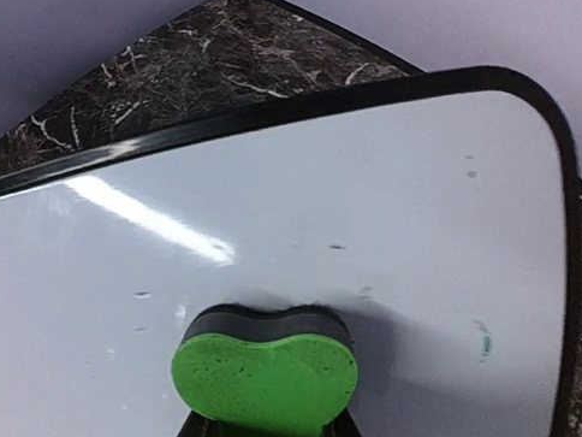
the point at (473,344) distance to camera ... 9.8 cm
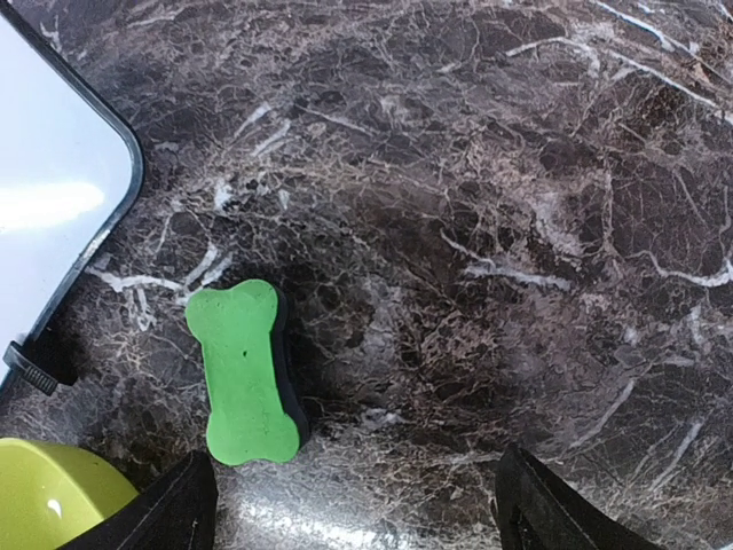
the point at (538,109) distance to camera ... 16.4 cm
